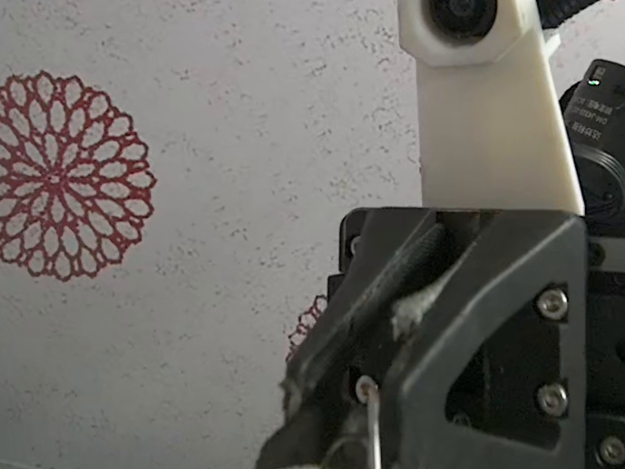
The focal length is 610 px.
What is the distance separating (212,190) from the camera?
65.0 centimetres

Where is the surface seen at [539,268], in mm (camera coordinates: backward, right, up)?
(-141, 53, -7)

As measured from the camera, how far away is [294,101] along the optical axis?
613 millimetres

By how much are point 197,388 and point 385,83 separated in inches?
14.85

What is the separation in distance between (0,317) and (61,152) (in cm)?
18.9

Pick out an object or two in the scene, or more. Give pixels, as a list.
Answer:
- small wire ring (359, 459)

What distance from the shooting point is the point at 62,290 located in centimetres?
70.2

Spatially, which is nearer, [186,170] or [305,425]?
[305,425]

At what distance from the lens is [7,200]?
0.68 metres

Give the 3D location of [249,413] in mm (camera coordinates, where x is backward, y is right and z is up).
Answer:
(-721, -67, -181)

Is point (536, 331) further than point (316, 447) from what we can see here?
Yes

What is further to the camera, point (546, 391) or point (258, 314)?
point (258, 314)

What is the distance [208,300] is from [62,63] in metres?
0.27

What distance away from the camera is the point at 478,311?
126 millimetres

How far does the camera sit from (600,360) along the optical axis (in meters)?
0.17

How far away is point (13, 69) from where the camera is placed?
0.64m

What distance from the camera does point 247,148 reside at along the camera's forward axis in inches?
24.91

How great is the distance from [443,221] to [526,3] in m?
0.06
